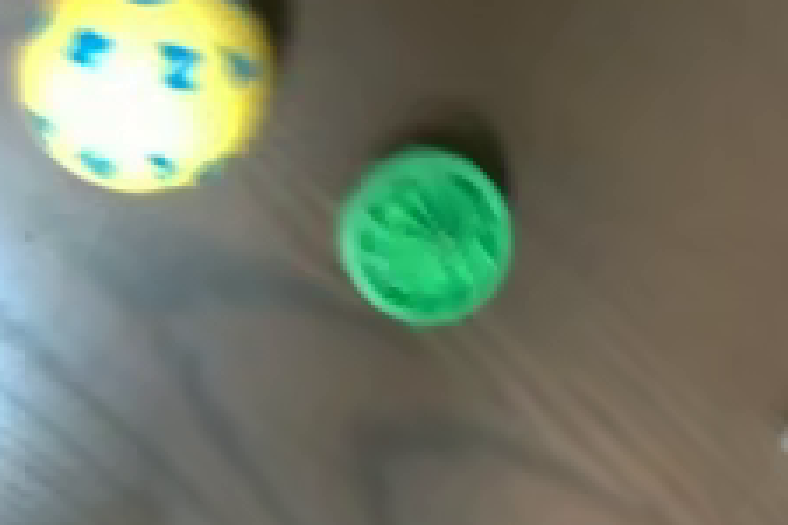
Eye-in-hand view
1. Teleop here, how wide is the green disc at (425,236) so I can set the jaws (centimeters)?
Approximately 5.1 cm.
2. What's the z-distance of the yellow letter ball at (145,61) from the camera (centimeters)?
Estimated at 28.1 cm.
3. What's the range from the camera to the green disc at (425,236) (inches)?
I'd say 13.5 in.
